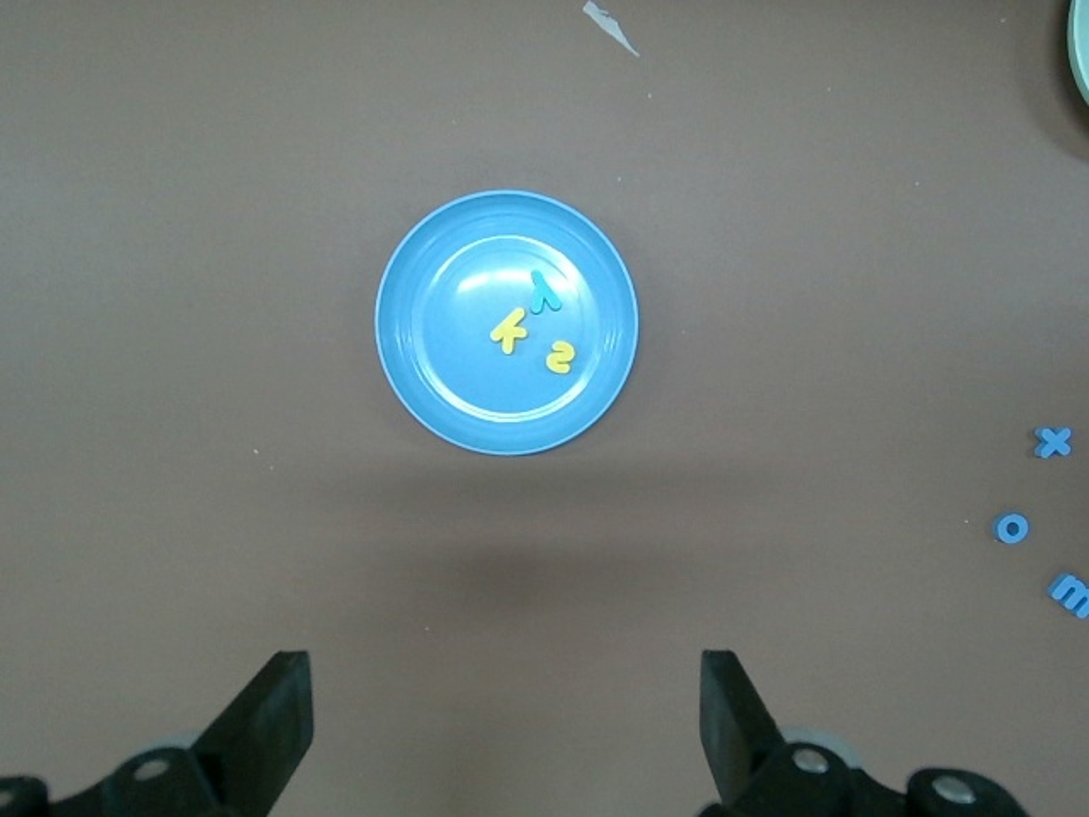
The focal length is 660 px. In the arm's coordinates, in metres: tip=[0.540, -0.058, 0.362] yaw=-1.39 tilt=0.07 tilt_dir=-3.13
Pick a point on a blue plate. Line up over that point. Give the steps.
Blue plate: at (507, 310)
Going straight down, the gripper lands at: (542, 424)
Gap right in the image ≈ -0.026 m
Gap up in the image ≈ 0.088 m
Image right, in the arm's axes = (cos(yaw), sin(yaw)) = (cos(-1.39), sin(-1.39)) = (0.180, -0.984)
Image up, in the arm's axes = (-sin(yaw), cos(yaw)) = (0.984, 0.180)
Move = gap right × image right + gap up × image up = -0.026 × (0.180, -0.984) + 0.088 × (0.984, 0.180) = (0.082, 0.041) m
New position = tip + move = (0.540, -0.058) + (0.082, 0.041) = (0.622, -0.017) m
Distance to move = √(0.082² + 0.041²) = 0.092 m
Lined up already (within 0.02 m)? 0.092 ≥ 0.02, so no
